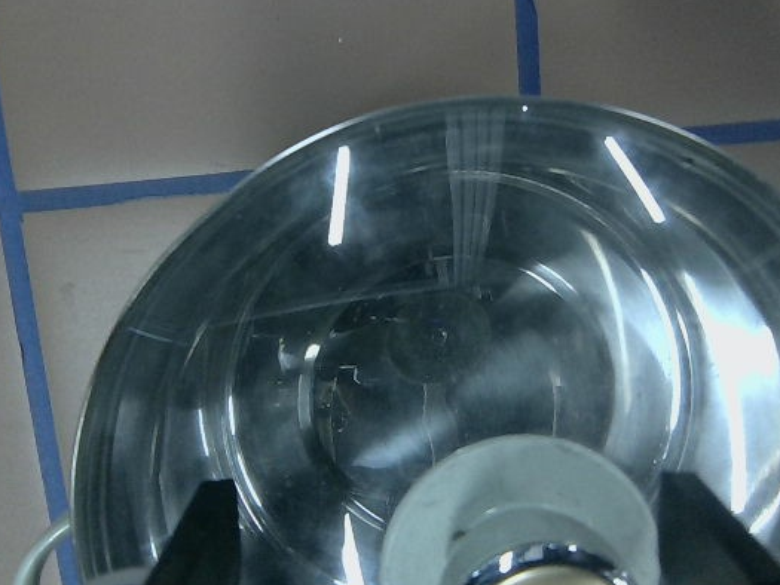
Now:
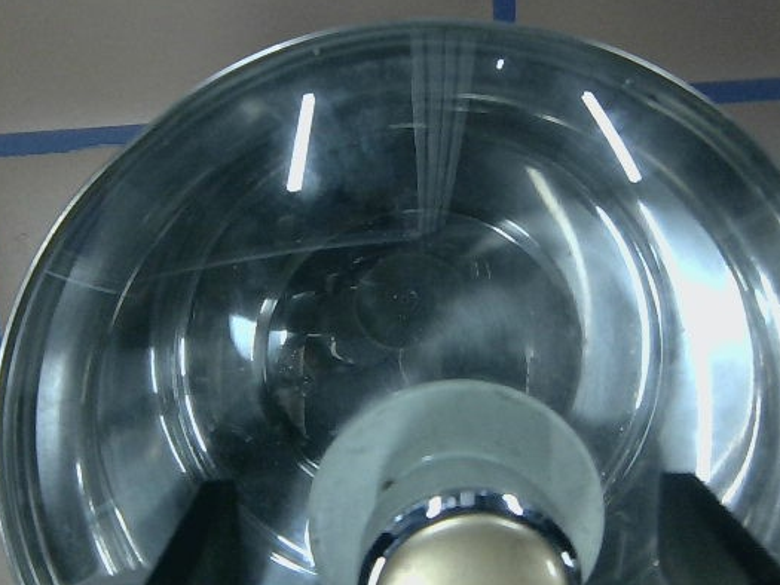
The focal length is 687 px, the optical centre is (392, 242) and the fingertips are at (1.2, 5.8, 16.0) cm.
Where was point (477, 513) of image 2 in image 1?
[549, 566]
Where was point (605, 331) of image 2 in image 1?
[636, 367]
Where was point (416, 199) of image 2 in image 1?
[452, 247]
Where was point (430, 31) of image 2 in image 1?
[463, 108]
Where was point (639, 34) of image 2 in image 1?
[655, 81]
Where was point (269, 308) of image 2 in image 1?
[313, 353]
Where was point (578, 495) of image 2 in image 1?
[637, 541]
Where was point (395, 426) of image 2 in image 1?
[464, 480]
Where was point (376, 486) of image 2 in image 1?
[447, 536]
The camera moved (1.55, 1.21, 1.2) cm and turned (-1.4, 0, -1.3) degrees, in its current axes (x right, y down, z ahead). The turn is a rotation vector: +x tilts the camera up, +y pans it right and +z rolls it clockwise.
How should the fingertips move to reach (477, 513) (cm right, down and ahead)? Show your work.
Match in image 1: (549, 566)
Lens distortion: small
Without the rotation = (549, 566) rotated by (1.4, 0, 1.3) degrees = (540, 549)
Parallax in x = 540 - 477 = 63 px
Pixels from centre = 540 - 392 = 148 px
Depth = (focal length × move right - pixels from centre × move ahead) / parallax = (687 × 1.55 - 148 × 1.2) / 63 = (1064.85 - 177.6) / 63 = 887.25 / 63 = 14.1 cm
Right of the camera = (x - centre x) × depth / focal length = (477 - 392) × 14.1 / 687 = 1.7 cm
Down from the camera = (y - centre y) × depth / focal length = (513 - 242) × 14.1 / 687 = 5.6 cm
From the fingertips = (right, down, depth) - fingertips = (1.7, 5.6, 14.1) - (1.2, 5.8, 16.0) = (0.5, -0.2, -1.9) cm
Would the fingertips close on that exact spot? yes
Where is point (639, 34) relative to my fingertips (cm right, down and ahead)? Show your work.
Match in image 1: (655, 81)
Lens distortion: small
Without the rotation = (655, 81) rotated by (1.4, 0, 1.3) degrees = (660, 69)
Parallax in y = 69 - 34 = 35 px
Pixels from centre = 69 - 242 = -173 px
Depth = (focal length × move down - pixels from centre × move ahead) / parallax = (687 × 1.21 - (-173) × 1.2) / 35 = (831.27 - (-207.6)) / 35 = 1038.87 / 35 = 29.7 cm
Right of the camera = (x - centre x) × depth / focal length = (639 - 392) × 29.7 / 687 = 10.7 cm
Down from the camera = (y - centre y) × depth / focal length = (34 - 242) × 29.7 / 687 = -9.0 cm
From the fingertips = (right, down, depth) - fingertips = (10.7, -9.0, 29.7) - (1.2, 5.8, 16.0) = (9.5, -14.8, 13.7) cm
Would the fingertips close on that exact spot? no
